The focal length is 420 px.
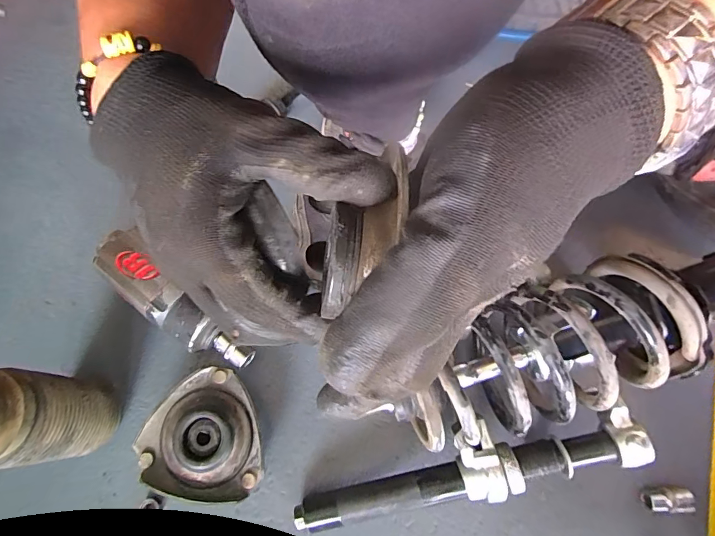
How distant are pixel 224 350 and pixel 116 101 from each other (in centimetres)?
30.7

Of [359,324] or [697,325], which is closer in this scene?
[359,324]

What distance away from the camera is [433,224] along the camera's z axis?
11.8cm

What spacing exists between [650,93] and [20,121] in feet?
2.396

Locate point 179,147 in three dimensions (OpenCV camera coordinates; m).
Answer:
(-0.072, -0.049, 0.163)

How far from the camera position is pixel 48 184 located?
0.532m

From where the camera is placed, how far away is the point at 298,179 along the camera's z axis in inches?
6.73

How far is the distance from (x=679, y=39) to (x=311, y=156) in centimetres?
11.9

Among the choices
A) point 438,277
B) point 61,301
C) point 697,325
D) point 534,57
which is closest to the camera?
point 438,277

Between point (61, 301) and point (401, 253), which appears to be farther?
point (61, 301)

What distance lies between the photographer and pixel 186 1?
225 mm

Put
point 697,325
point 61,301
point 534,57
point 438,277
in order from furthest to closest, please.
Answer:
1. point 61,301
2. point 697,325
3. point 534,57
4. point 438,277

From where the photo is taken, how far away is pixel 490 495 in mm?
378

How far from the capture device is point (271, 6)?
171mm

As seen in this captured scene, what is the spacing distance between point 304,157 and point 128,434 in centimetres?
41.6

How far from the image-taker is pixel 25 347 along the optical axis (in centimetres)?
45.0

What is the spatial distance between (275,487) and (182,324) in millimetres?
194

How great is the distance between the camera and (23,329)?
458mm

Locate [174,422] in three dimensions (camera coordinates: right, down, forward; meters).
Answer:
(-0.184, 0.154, 0.404)

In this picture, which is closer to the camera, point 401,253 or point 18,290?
point 401,253

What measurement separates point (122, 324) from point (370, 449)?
1.040 feet

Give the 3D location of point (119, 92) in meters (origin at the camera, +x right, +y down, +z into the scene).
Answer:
(-0.101, -0.074, 0.169)

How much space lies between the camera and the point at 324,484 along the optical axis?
0.428m
